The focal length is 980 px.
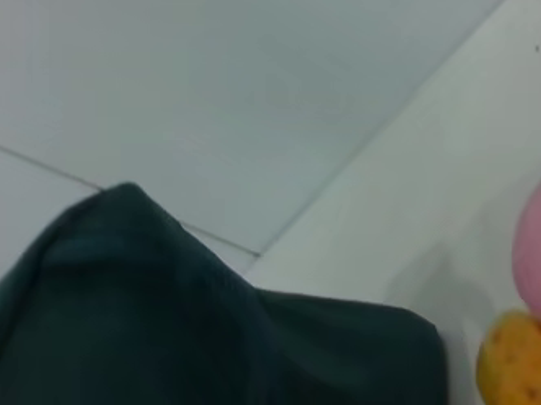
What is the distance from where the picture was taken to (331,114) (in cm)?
69.0

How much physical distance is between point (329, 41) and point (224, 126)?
12.4cm

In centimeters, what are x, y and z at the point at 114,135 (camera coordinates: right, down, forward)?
(-11.9, -5.1, 75.2)

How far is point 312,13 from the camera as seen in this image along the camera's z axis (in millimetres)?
615

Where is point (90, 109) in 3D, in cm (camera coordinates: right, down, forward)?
(-13.3, -6.9, 73.1)

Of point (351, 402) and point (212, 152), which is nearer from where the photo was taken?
point (351, 402)

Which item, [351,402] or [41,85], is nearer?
[351,402]

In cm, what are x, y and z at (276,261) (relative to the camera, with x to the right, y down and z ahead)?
(0.5, 4.9, 82.1)

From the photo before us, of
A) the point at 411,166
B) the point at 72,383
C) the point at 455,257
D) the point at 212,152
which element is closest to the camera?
the point at 72,383

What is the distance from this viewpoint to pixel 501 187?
0.48 meters

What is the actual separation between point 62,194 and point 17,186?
4.0 cm

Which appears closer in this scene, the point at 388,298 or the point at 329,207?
the point at 388,298

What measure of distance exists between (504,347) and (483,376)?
1.6 centimetres

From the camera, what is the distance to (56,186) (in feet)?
2.71

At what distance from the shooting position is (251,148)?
737 mm

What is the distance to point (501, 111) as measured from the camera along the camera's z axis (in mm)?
528

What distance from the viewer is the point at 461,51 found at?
2.056 ft

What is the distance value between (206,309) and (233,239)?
0.48 meters

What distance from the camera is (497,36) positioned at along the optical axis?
1.913ft

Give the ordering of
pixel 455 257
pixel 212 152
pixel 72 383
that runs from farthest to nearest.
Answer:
1. pixel 212 152
2. pixel 455 257
3. pixel 72 383

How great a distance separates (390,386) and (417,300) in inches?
5.18

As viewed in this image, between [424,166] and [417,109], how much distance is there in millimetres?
69

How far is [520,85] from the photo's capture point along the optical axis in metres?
0.52
